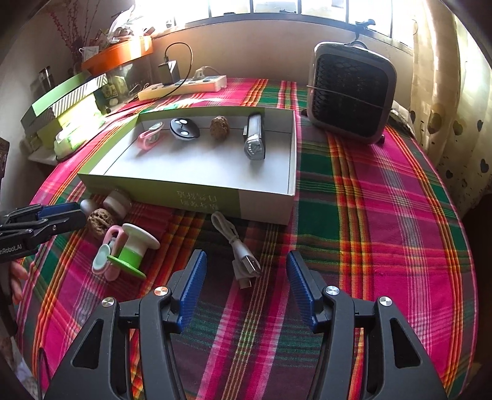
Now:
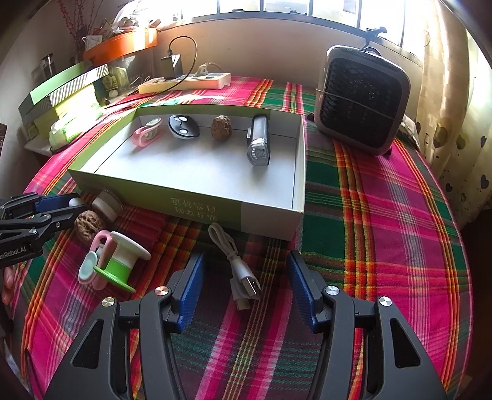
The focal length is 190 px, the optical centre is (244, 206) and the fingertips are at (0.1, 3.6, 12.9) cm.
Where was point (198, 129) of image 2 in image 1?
[198, 130]
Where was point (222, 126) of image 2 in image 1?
[220, 125]
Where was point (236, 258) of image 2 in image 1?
[237, 241]
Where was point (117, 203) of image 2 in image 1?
[127, 200]
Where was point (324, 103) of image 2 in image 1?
[315, 98]
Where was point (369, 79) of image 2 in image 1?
[356, 72]
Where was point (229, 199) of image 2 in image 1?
[228, 188]
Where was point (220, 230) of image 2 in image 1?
[222, 217]
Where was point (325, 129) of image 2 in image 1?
[318, 123]
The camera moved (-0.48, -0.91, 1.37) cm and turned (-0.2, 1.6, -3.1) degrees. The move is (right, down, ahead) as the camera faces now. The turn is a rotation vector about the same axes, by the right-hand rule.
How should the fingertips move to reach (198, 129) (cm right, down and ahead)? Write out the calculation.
Same point in image 1: (198, 130)
Lens distortion: small
With the camera's turn undone = (198, 130) rotated by (0.2, -1.6, 3.1) degrees = (197, 126)
Disparity in y = 126 - 129 = -3 px, too small to triangulate
Depth ~ 21.9 cm
Right of the camera ~ -5.8 cm
Down from the camera ~ -9.7 cm
Offset = (right, down, depth) - fingertips = (-5.8, -9.7, 21.9) - (0.1, 3.6, 12.9) = (-5.9, -13.3, 9.0) cm
Is that point where the fingertips would close? no
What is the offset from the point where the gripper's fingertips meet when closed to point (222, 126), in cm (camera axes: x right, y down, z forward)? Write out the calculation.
Same point in image 1: (220, 125)
Lens distortion: small
With the camera's turn undone = (220, 125) rotated by (0.2, -1.6, 3.1) degrees = (219, 123)
Disparity in x = 219 - 222 = -3 px, too small to triangulate
Depth ~ 18.9 cm
Right of the camera ~ -2.4 cm
Down from the camera ~ -8.6 cm
Offset = (right, down, depth) - fingertips = (-2.4, -8.6, 18.9) - (0.1, 3.6, 12.9) = (-2.5, -12.2, 6.0) cm
Is that point where the fingertips would close? no
